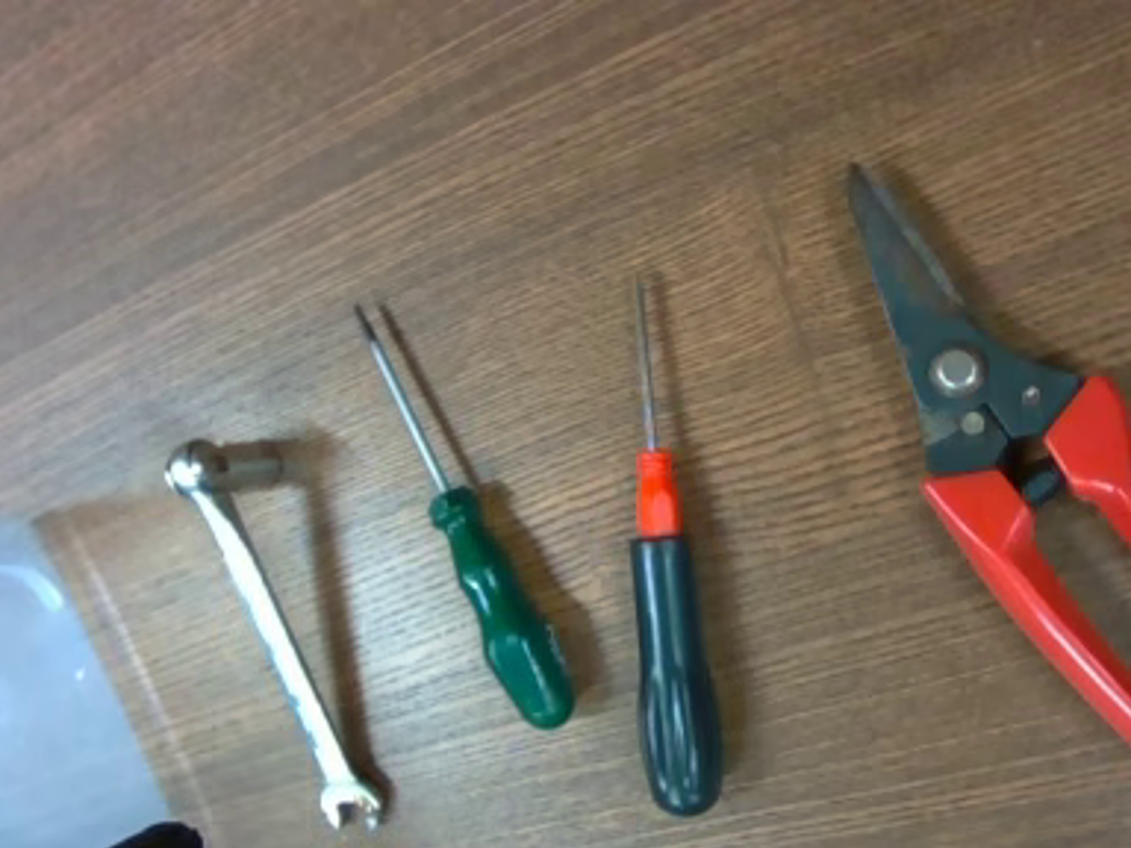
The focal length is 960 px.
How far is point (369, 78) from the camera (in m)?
0.289
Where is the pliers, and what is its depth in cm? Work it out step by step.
Position in the image: (999, 401)
Opposite edges: (963, 549), (1126, 413)
Span in pixels = √((1126 − 963)² + (549 − 413)²) = 212 px
True span ≈ 4.9 cm
Depth = focal length × true span ÷ span in pixels = 960 × 4.9 ÷ 212 = 22.2 cm
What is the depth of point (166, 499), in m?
0.316
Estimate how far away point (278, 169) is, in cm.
29.9
